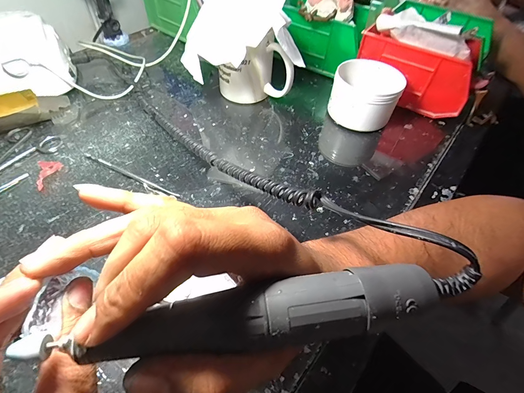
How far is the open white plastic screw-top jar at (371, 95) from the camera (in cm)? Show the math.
Edge pixels: (330, 92), (403, 92)
Actual span parallel to the image plane ≈ 10.5 cm
Span in pixels = 403 - 330 = 73 px
Focal length ≈ 290 px
Distance = focal length × actual span / span in pixels = 290 × 10.5 / 73 = 41.7 cm
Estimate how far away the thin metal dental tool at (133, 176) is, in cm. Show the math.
Edge pixels: (84, 155), (176, 197)
Actual span parallel to the image plane ≈ 11.7 cm
Span in pixels = √((176 - 84)² + (197 - 155)²) = 101 px
Distance = focal length × actual span / span in pixels = 290 × 11.7 / 101 = 33.6 cm
